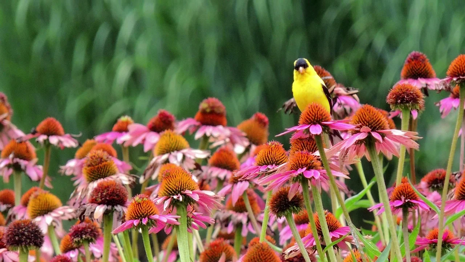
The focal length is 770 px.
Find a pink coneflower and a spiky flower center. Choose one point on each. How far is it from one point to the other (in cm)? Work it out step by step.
Pink coneflower: pixel (373, 135), depth ≈ 80.4 cm
Spiky flower center: pixel (177, 182), depth ≈ 87.8 cm
Offset in the image plane ≈ 21.7 cm
Depth offset = 87.8 - 80.4 = 7.4 cm
Total distance = √(offset in the image plane² + depth offset²) = √(21.7² + 7.4²) = 22.9 cm
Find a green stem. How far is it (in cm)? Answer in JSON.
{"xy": [337, 195], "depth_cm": 79.8}
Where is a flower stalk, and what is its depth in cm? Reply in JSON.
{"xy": [402, 147], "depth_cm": 90.2}
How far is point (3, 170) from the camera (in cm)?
134.3
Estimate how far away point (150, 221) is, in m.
0.857
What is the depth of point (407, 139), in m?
0.815
